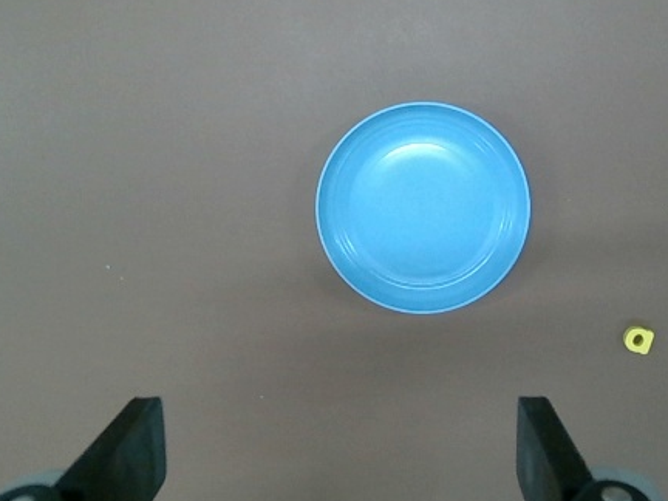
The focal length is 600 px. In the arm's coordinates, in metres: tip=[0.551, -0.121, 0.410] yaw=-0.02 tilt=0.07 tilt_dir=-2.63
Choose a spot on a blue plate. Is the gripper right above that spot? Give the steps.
Blue plate: at (424, 207)
Where the gripper would land: (395, 197)
Gap right in the image ≈ 0.027 m
Gap up in the image ≈ -0.010 m
Image right, in the arm's axes = (cos(yaw), sin(yaw)) = (cos(-0.02), sin(-0.02)) = (1.000, -0.020)
Image up, in the arm's axes = (-sin(yaw), cos(yaw)) = (0.020, 1.000)
Move = gap right · image right + gap up · image up = 0.027 · (1.000, -0.020) + (-0.010) · (0.020, 1.000) = (0.027, -0.011) m
New position = tip + move = (0.551, -0.121) + (0.027, -0.011) = (0.578, -0.132) m
Length of the move = √(0.027² + (-0.011)²) = 0.029 m
Lined up (within 0.02 m)? 0.029 ≥ 0.02, so no
